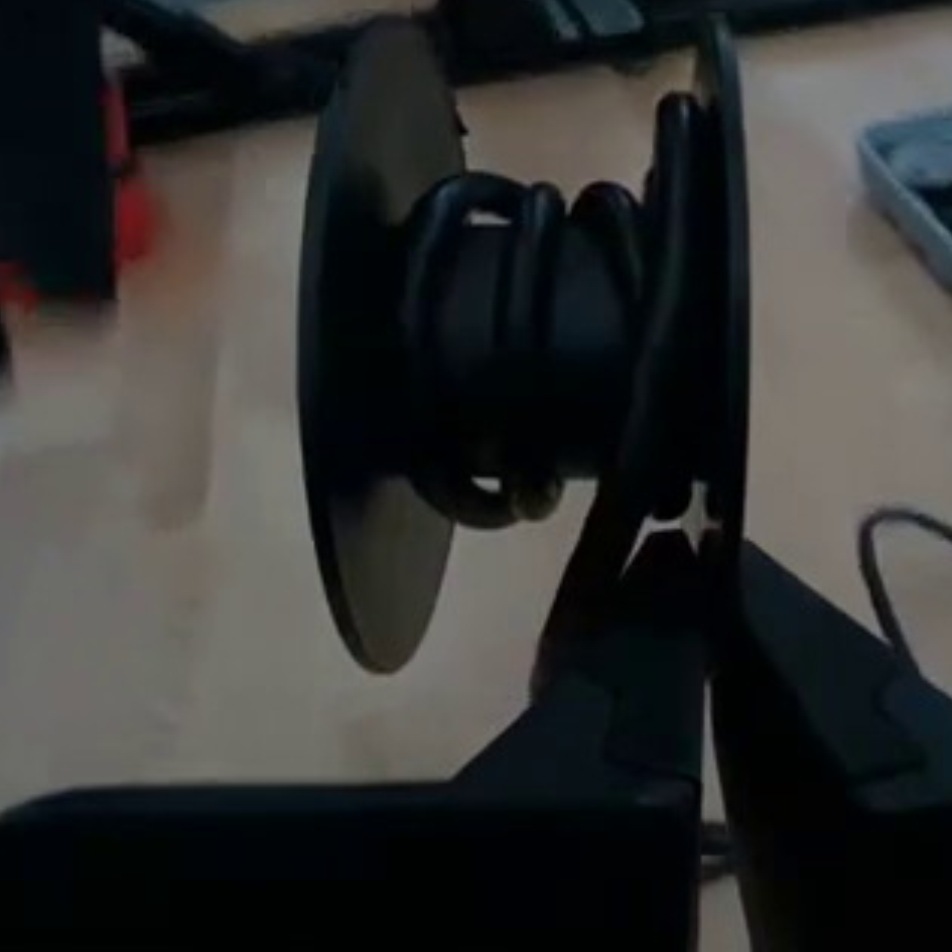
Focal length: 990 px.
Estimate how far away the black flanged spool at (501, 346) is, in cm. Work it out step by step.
Actual span ~ 4.4 cm
Opposite edges: (300, 346), (748, 346)
Span in pixels = 748 - 300 = 448 px
Depth = focal length * actual span / span in pixels = 990 * 4.4 / 448 = 9.7 cm
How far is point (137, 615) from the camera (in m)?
0.33
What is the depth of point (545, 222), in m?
0.11
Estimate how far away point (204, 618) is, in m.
0.33
